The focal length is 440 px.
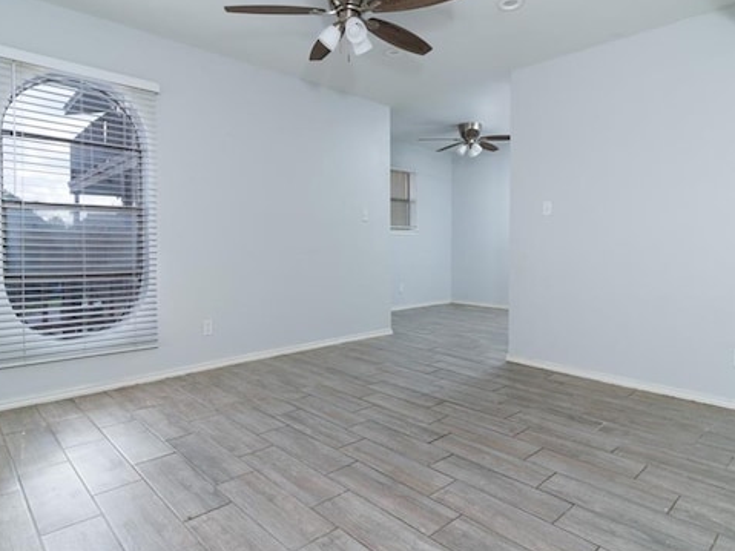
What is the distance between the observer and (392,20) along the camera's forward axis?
2.92 meters

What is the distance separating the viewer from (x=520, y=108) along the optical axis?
3768 mm

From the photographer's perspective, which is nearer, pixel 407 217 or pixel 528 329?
pixel 528 329

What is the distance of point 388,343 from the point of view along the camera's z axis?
4625 millimetres

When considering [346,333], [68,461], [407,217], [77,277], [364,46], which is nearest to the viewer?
[68,461]

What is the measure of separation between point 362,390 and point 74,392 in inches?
76.1

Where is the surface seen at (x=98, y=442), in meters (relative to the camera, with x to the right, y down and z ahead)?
(-1.38, 0.86, 2.30)

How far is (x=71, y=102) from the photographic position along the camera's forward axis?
2.91 m

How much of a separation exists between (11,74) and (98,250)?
1183 mm

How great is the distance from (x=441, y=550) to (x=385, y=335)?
11.5 feet

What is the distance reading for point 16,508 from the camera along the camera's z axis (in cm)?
174

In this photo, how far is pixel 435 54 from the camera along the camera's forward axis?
3466mm

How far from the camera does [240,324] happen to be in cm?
384

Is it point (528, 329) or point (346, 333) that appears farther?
point (346, 333)

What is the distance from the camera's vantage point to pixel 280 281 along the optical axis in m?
4.10

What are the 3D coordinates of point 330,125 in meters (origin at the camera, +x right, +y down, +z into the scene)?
(-0.37, -1.53, 4.41)

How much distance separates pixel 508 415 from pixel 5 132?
3518 mm

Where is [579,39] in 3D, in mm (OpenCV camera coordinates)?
(1569, -1751, 3180)

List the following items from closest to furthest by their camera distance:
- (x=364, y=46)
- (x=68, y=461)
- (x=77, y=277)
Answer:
(x=68, y=461), (x=364, y=46), (x=77, y=277)

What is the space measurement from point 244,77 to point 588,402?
3.67 meters

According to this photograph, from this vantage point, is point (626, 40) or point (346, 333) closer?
point (626, 40)

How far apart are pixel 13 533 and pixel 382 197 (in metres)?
4.09

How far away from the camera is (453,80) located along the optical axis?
4045mm
